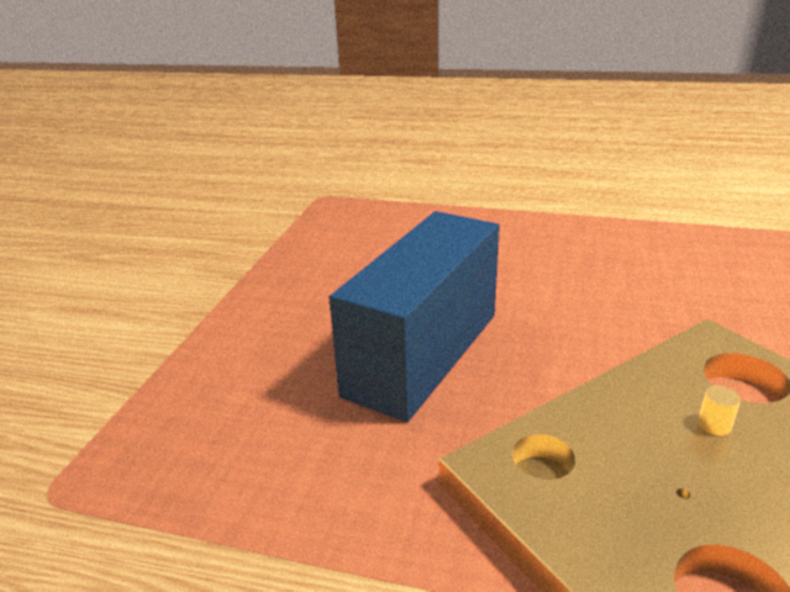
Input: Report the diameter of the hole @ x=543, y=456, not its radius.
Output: 2.4 centimeters
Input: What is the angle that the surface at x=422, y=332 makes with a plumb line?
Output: 0 deg
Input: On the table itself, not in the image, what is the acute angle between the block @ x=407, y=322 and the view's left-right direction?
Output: 60 deg
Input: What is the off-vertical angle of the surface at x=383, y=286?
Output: 90 deg
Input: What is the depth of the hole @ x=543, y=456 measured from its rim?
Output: 1.2 centimeters
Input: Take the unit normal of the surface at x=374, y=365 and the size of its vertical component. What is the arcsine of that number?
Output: 0 deg
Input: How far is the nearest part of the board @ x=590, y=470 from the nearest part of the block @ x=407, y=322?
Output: 3.6 centimeters
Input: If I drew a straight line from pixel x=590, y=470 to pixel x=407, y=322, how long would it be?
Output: 9.1 centimeters
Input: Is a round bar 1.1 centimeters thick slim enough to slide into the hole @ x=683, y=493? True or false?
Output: false
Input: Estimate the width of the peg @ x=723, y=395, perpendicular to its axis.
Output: 1.3 centimeters
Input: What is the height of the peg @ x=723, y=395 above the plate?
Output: 1.5 centimeters
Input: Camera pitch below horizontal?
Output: 31 deg
